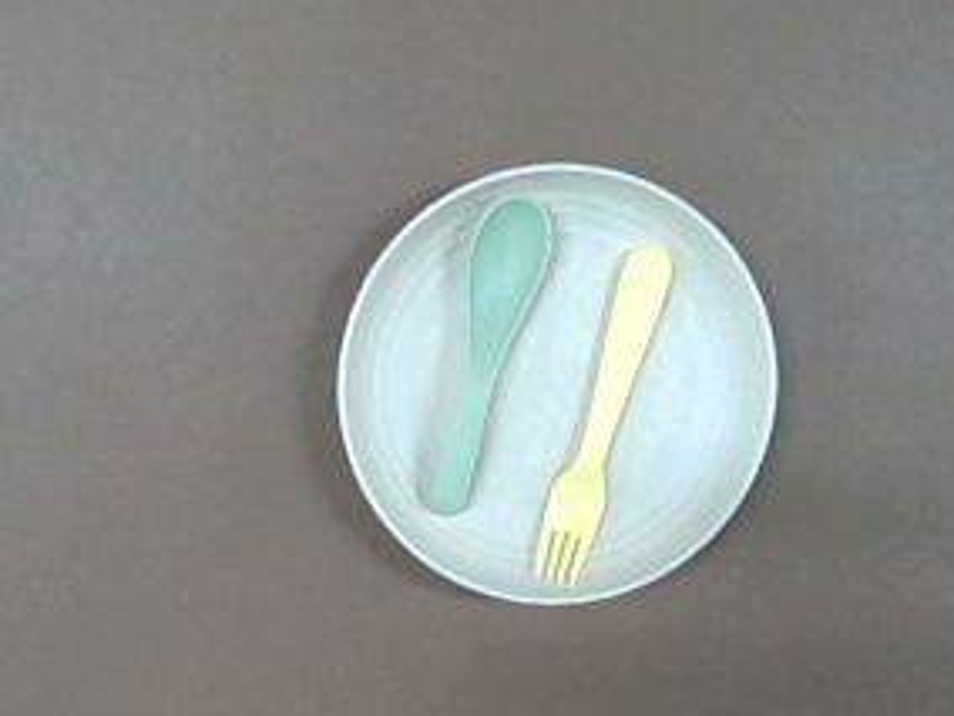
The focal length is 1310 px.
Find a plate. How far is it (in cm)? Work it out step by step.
Location: (707, 455)
Edge pixels: (337, 383), (777, 383)
Size in pixels = 777 - 337 = 440 px
Physical size ≈ 20.1 cm
Distance = focal length · physical size / size in pixels = 1310 · 20.1 / 440 = 59.8 cm
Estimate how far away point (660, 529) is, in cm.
61.3
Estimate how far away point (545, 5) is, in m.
0.590
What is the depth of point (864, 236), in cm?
60.5
